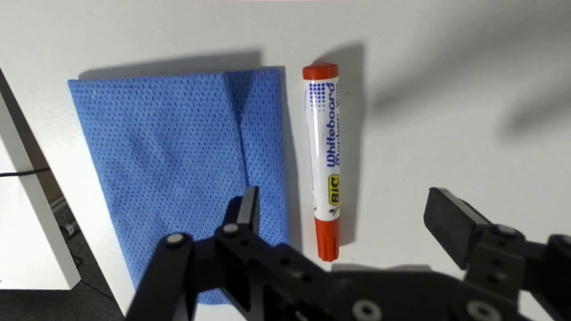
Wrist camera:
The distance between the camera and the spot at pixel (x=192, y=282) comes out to 0.108 m.
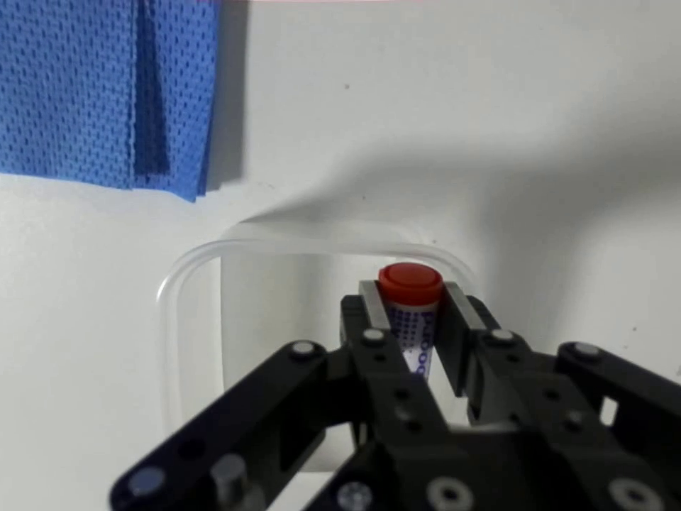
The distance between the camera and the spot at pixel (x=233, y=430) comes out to 0.094 m.
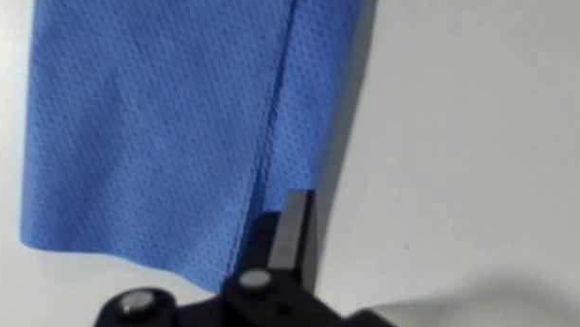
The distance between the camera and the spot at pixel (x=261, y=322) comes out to 0.108 m.
